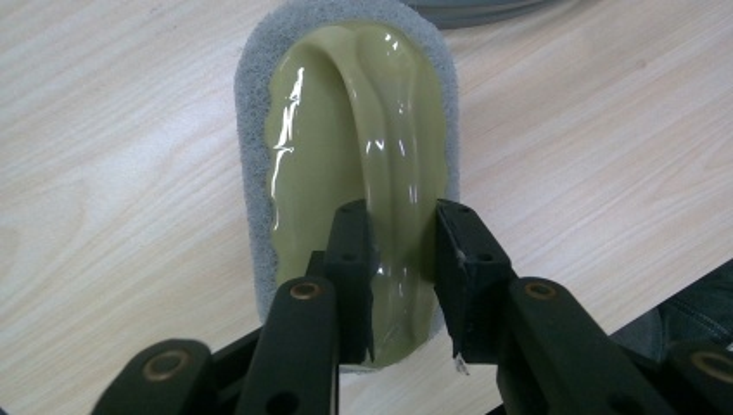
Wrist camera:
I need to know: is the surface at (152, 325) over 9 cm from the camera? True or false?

true

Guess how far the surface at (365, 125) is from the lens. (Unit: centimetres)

The camera's distance to the surface at (365, 125) comes out to 9.2 cm.

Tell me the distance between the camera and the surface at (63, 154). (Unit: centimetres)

The estimated depth of the surface at (63, 154) from the camera is 18.2 cm.

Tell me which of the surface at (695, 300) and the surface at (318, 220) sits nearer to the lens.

Checking the surface at (695, 300) against the surface at (318, 220), the one with less depth is the surface at (318, 220).

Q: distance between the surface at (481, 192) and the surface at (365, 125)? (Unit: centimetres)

The 3D distance between the surface at (481, 192) and the surface at (365, 125) comes to 14.4 cm.

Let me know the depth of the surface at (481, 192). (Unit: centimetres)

Seen from the camera, the surface at (481, 192) lies at a depth of 21.9 cm.

